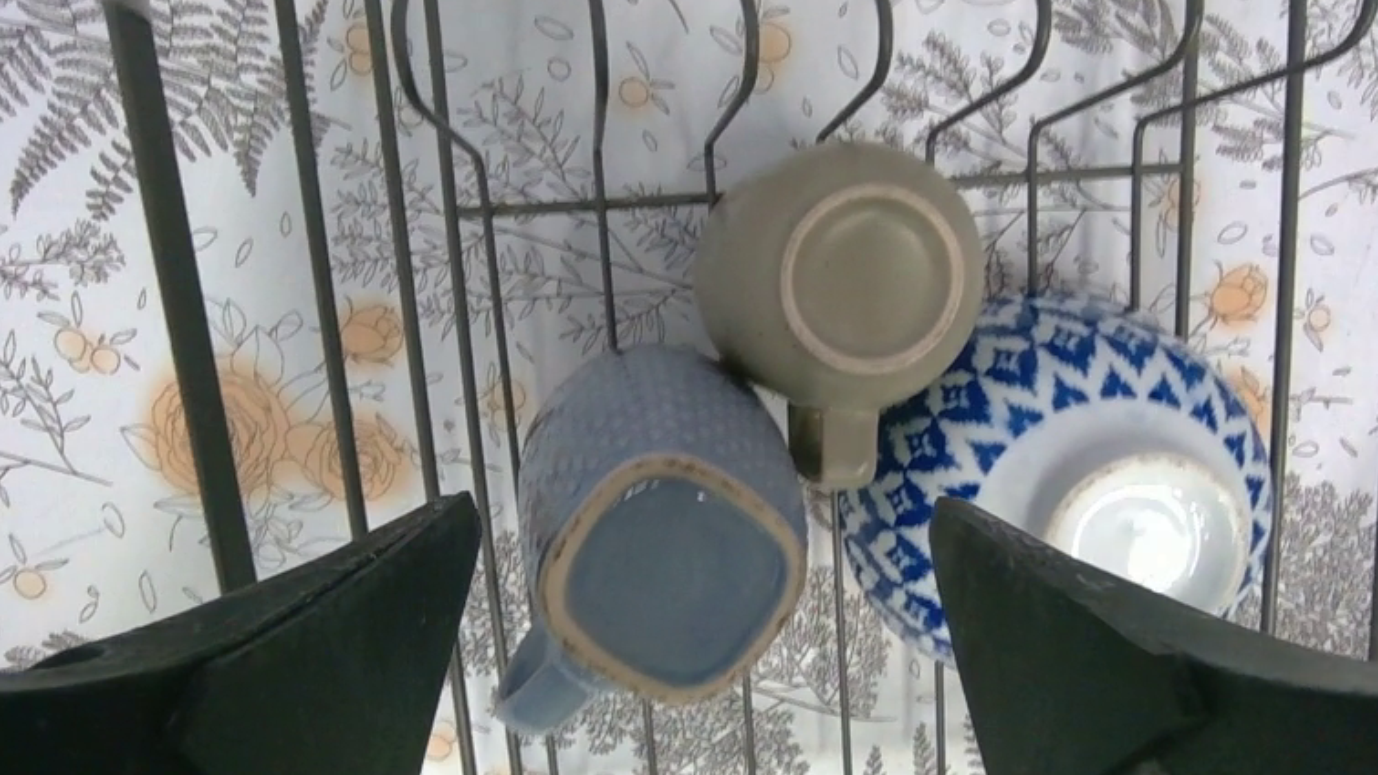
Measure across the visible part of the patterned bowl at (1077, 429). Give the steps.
True span ≈ 10.5 cm
Edge pixels: (840, 504), (1259, 432)
Span in pixels = √((1259 − 840)² + (504 − 432)²) = 425 px
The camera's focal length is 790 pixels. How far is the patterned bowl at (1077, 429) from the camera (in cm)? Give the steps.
Depth = focal length × true span / span in pixels = 790 × 10.5 / 425 = 19.5 cm
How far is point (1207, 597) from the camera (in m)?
0.183
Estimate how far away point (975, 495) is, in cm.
18.7
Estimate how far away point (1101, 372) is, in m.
0.188
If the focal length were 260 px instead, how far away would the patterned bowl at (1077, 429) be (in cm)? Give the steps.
Depth = focal length × true span / span in pixels = 260 × 10.5 / 425 = 6.4 cm
